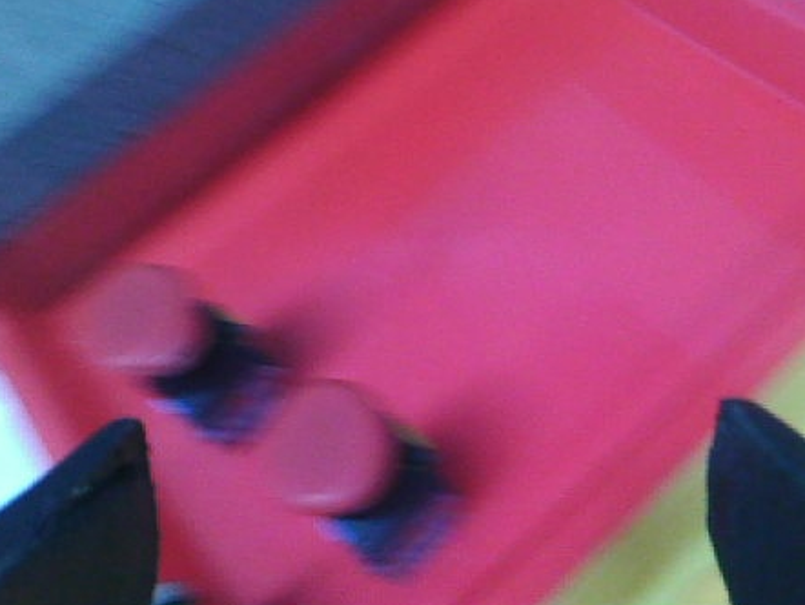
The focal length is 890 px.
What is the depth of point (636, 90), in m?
0.373
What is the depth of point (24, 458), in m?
0.358
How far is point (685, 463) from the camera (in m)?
0.261
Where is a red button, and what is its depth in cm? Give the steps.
Pixel: (332, 449)
Opposite edges: (284, 409), (375, 500)
Size in pixels = √((375 − 284)² + (500 − 409)²) = 129 px
Actual size ≈ 3.7 cm
Depth = focal length × actual size ÷ size in pixels = 890 × 3.7 ÷ 129 = 25.5 cm
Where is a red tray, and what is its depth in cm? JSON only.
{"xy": [556, 225], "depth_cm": 35.0}
